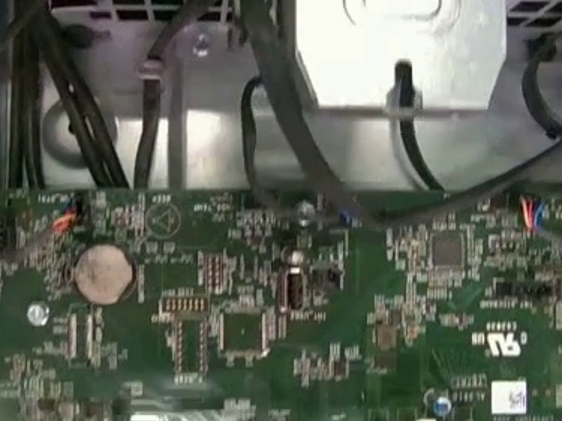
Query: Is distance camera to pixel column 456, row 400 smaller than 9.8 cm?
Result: No
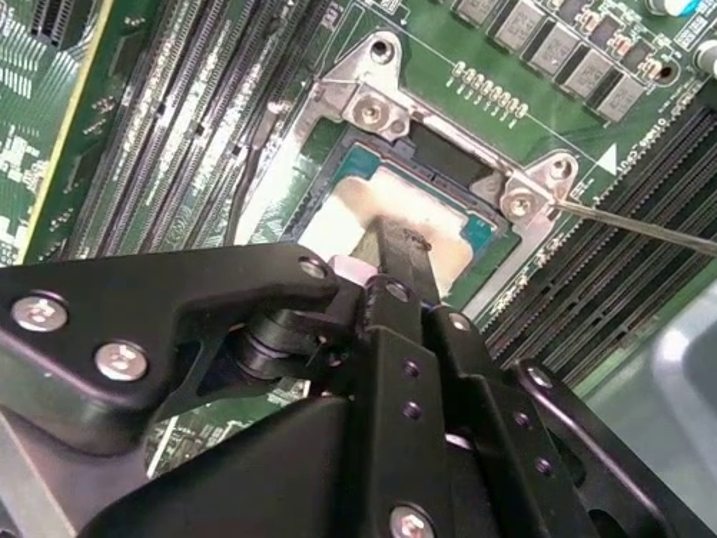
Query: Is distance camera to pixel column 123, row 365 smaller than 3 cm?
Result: No
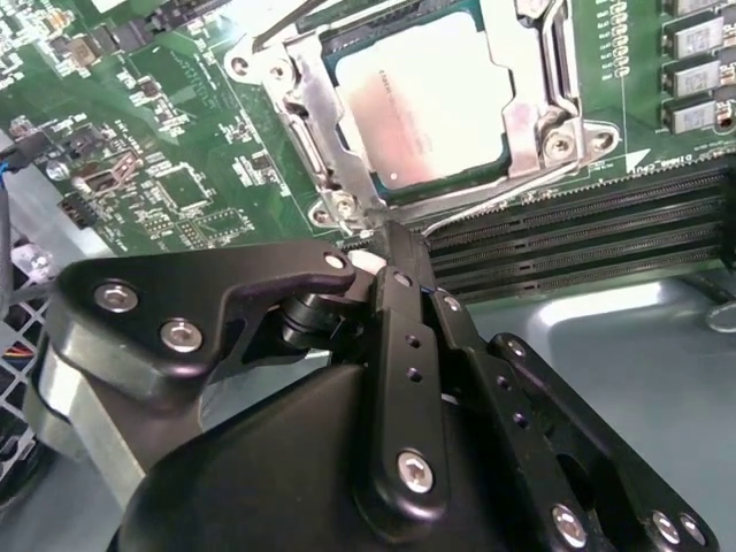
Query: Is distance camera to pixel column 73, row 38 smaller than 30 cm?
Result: Yes
